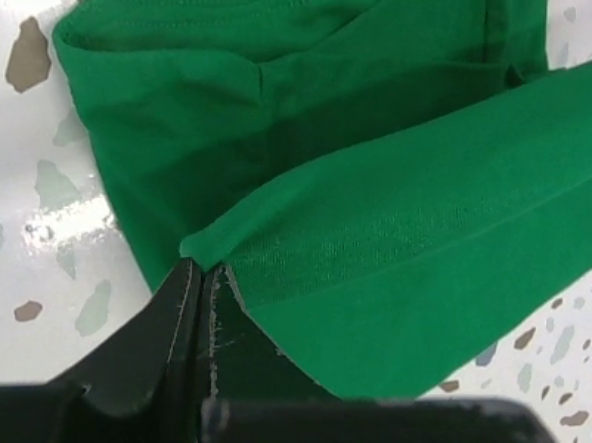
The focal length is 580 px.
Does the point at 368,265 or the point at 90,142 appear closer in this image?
the point at 368,265

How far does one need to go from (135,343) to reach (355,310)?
0.630ft

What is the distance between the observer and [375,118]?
25.8cm

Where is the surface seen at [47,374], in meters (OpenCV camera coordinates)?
(-0.098, 0.061, 0.223)

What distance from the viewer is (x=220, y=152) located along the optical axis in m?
0.223

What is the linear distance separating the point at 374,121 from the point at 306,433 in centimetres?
23.4

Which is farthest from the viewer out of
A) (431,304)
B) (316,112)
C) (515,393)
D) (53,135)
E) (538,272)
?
(515,393)

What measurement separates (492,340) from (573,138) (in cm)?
18.3

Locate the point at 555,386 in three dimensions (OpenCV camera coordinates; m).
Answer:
(0.171, 0.108, 0.410)

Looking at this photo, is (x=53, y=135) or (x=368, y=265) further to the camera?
(x=53, y=135)

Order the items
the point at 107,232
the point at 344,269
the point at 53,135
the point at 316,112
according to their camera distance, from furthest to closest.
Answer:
the point at 316,112 → the point at 107,232 → the point at 53,135 → the point at 344,269

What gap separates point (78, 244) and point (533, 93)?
0.168m

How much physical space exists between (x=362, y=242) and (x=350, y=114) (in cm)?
10.0

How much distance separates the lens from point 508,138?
7.00 inches

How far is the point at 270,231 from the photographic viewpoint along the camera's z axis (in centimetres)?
15.4

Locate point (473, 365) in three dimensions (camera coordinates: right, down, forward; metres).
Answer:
(0.103, 0.084, 0.358)

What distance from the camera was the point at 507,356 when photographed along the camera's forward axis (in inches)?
14.66

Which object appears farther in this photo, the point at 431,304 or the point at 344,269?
the point at 431,304

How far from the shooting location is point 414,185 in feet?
0.541

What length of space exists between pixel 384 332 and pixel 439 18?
150 mm

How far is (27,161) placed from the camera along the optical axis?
0.639 feet

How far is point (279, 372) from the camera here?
8.0 cm

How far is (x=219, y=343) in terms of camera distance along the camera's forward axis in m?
0.091
